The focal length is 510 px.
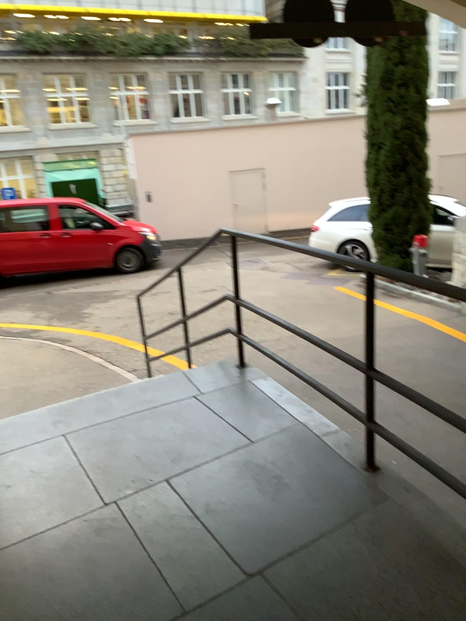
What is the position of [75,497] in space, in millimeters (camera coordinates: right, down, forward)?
(-685, 847, 2246)

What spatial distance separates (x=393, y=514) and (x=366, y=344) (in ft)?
2.18

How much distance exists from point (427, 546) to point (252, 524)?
64 cm

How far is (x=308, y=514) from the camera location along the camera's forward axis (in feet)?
6.66

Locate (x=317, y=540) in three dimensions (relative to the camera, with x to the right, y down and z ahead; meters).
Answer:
(0.32, 0.87, 1.89)

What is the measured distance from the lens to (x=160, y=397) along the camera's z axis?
3115 mm

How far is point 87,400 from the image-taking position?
3.13m

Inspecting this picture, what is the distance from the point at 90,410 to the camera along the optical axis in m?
3.03

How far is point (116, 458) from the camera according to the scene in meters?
2.52

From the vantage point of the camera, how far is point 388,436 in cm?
211

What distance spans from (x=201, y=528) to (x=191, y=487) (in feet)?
0.89

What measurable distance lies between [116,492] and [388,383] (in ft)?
4.14

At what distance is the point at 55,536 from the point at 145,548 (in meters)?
0.38

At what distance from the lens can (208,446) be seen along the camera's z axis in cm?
257

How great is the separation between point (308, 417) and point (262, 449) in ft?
1.19

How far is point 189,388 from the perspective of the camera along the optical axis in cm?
322

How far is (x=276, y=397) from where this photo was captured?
298cm

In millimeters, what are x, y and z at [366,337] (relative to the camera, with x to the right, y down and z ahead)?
(560, 139, 2139)
